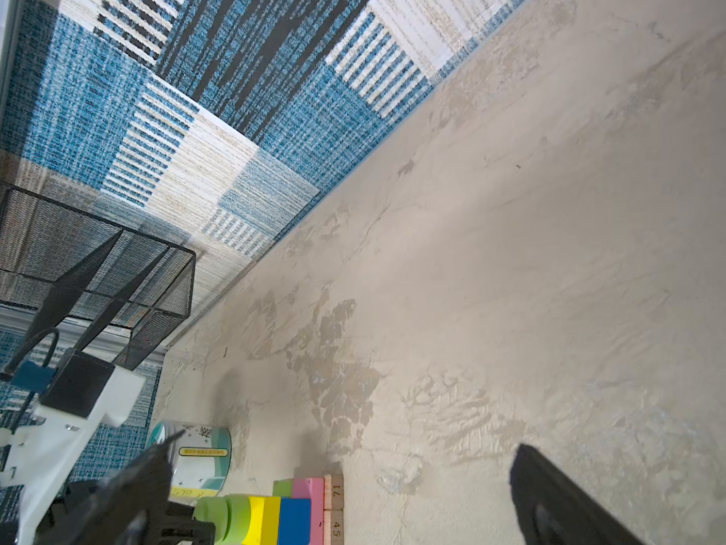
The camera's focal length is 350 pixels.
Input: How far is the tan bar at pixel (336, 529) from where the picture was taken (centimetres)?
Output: 28.7 cm or so.
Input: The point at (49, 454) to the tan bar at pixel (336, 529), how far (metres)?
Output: It comes to 0.211 m.
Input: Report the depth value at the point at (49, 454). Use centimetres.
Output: The camera is 18.7 cm from the point at (49, 454).
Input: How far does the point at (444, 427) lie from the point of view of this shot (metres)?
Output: Roughly 0.261 m.
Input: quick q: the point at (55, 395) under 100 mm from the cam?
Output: No
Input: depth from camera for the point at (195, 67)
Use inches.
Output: Roughly 15.5 in from the viewpoint.
